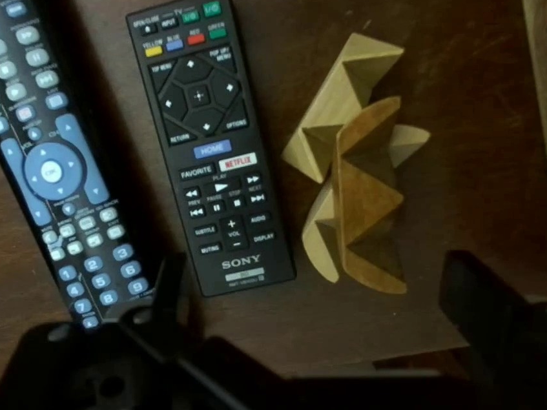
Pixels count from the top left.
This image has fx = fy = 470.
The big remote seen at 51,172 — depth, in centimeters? 20.3
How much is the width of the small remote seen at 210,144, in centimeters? 4.3
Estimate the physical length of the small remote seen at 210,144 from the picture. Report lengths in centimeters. 12.7
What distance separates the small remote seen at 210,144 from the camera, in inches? 8.0
